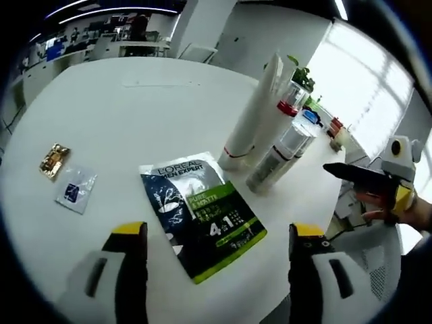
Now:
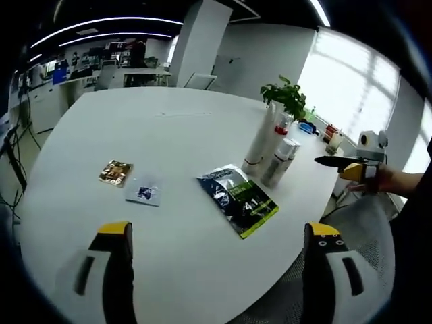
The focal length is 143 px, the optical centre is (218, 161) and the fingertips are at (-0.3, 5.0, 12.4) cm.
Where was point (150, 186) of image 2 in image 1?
[79, 182]
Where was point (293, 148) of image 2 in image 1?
[306, 140]
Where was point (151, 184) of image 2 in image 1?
[81, 180]
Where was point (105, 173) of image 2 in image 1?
[46, 161]
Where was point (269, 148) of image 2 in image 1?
[266, 133]
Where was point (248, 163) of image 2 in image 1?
[228, 155]
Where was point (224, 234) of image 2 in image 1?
[168, 275]
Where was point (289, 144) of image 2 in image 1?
[300, 132]
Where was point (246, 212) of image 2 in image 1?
[204, 240]
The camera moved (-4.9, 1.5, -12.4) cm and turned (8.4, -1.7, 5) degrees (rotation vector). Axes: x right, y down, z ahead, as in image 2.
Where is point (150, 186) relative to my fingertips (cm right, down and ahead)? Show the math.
In image 1: (79, 182)
Lens distortion: too large to triangulate
Depth by eye ≈ 24.2 cm
Right of the camera ≈ -12.7 cm
Down from the camera ≈ 4.6 cm
Offset = (right, down, depth) - fingertips = (-12.7, 4.6, 24.2) - (-0.3, 5.0, 12.4) = (-12.4, -0.4, 11.8) cm
Between the fingers? no
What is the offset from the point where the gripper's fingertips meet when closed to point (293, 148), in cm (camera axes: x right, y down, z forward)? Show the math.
In image 1: (306, 140)
Lens distortion: significant, but it mostly cancels in the depth
With the camera's turn undone = (306, 140) rotated by (-8.4, 1.7, -5) degrees = (309, 153)
Parallax in x = 309 - 293 = 16 px
Pixels from centre = 309 - 218 = 91 px
Depth = (focal length × move right - pixels from centre × move ahead) / parallax = (143 × (-4.9) - 91 × (-12.4)) / 16 = (-700.7 - (-1128.4)) / 16 = 427.7 / 16 = 26.7 cm
Right of the camera ≈ 15.6 cm
Down from the camera ≈ -2.7 cm
Offset = (right, down, depth) - fingertips = (15.6, -2.7, 26.7) - (-0.3, 5.0, 12.4) = (15.9, -7.7, 14.3) cm
Between the fingers? no
